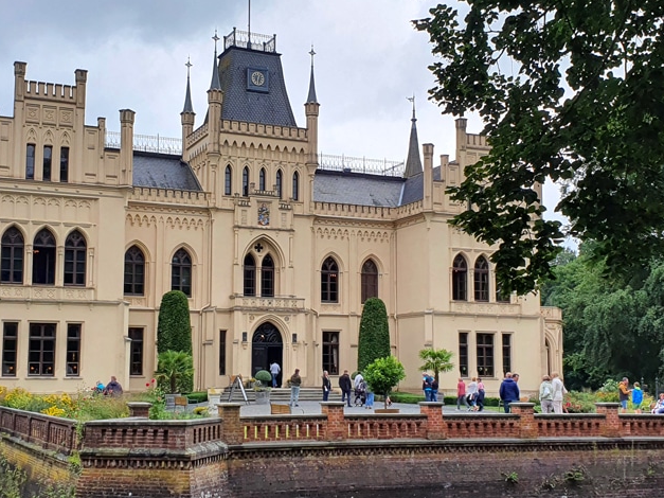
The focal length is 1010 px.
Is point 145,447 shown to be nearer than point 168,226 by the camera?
Yes

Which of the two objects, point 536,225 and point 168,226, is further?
point 168,226

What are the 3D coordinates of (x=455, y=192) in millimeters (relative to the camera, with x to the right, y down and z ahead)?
(1064, -487, 8695)

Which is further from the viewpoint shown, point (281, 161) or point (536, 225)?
point (281, 161)

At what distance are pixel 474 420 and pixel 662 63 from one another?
10.9m

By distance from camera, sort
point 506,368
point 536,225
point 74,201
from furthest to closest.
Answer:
1. point 506,368
2. point 74,201
3. point 536,225

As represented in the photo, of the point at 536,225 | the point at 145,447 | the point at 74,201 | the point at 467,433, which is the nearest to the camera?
the point at 536,225

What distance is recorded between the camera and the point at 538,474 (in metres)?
17.8

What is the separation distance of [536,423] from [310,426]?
4.32 metres

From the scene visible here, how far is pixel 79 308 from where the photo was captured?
103 ft

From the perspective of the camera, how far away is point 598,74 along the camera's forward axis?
8.30m

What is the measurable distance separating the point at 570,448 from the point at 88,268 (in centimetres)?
1806

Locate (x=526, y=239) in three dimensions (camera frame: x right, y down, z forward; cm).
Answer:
(174, -8, 904)

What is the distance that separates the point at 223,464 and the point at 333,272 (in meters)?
22.3

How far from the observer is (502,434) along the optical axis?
1792 centimetres

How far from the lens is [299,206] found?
36316mm

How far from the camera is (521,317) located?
37603mm

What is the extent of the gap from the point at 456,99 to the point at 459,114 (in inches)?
6.8

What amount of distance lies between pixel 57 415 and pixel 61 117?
1478 centimetres

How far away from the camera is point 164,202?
34467mm

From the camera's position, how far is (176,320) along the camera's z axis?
109ft

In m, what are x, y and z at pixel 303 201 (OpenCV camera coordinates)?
(-1.04, -1.70, 36.48)

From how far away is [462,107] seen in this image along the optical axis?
933 cm
